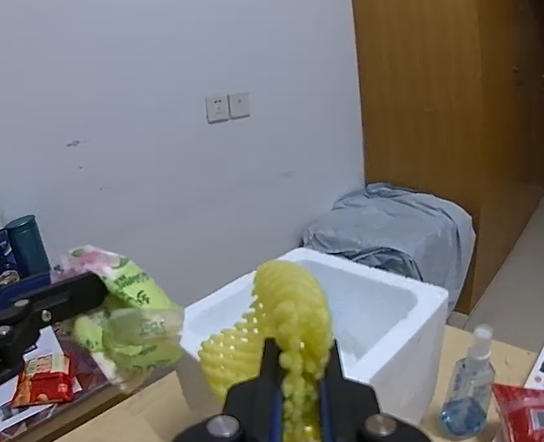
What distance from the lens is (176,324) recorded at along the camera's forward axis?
0.170m

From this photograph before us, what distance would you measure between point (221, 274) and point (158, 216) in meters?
0.331

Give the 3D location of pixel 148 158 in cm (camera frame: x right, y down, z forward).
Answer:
(-36.1, -18.5, 109.1)

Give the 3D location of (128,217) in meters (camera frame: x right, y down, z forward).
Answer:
(-0.415, -0.014, 1.077)

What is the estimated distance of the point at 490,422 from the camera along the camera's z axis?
1.061 feet

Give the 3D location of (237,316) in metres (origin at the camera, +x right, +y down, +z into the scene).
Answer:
(-0.032, 0.087, 0.348)

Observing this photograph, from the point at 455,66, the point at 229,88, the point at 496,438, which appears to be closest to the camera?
the point at 496,438

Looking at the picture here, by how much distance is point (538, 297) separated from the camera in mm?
1658

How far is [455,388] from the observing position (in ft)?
1.034

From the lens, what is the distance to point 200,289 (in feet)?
4.253

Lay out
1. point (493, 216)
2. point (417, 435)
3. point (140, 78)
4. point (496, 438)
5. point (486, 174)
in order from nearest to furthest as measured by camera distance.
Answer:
point (417, 435) < point (496, 438) < point (140, 78) < point (486, 174) < point (493, 216)

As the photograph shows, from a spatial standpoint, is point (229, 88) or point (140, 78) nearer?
point (140, 78)

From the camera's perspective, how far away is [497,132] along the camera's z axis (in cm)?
151.6

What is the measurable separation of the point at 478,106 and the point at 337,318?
1.325m

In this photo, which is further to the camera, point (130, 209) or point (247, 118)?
point (247, 118)

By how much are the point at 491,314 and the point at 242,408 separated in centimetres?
189.3

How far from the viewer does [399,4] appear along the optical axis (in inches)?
55.71

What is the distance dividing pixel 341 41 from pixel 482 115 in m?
0.678

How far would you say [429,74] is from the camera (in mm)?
1442

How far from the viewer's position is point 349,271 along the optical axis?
354 mm

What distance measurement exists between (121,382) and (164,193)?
3.363ft

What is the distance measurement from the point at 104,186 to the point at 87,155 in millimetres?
100

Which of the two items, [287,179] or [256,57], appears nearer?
[256,57]
